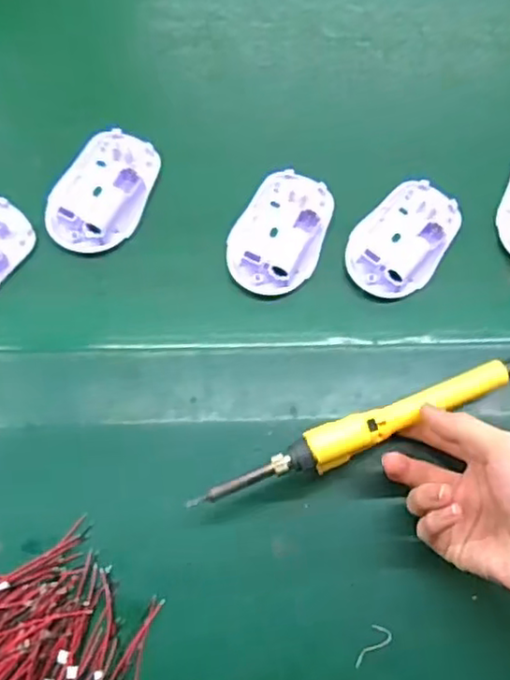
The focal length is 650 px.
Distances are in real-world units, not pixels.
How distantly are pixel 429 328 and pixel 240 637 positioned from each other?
0.813ft

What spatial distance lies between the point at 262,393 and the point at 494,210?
219 mm

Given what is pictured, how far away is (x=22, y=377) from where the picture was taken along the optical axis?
0.442m

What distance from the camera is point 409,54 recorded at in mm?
530

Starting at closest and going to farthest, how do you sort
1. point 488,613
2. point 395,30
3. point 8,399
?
point 488,613, point 8,399, point 395,30

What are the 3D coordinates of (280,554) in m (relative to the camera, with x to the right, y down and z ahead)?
(0.017, 0.140, 0.410)

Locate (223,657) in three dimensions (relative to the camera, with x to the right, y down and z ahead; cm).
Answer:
(-2.0, 20.0, 38.9)

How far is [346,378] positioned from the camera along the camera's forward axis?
445 millimetres

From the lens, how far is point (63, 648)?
387mm

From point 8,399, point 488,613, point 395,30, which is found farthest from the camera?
point 395,30

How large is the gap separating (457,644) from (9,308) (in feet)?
1.228

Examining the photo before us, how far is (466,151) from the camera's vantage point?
506 mm

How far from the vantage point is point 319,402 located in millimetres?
437

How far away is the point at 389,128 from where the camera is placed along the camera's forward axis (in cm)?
51.1

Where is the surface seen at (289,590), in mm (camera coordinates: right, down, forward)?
(23, 163, 404)

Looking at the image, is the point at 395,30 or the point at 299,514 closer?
the point at 299,514

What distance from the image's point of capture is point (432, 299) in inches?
18.46

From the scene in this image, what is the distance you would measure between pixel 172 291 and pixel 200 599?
0.696 ft

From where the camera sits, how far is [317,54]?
52.4cm

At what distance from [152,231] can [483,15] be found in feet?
1.024

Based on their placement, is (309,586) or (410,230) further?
(410,230)

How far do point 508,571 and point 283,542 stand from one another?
143 mm

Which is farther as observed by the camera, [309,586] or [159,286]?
[159,286]
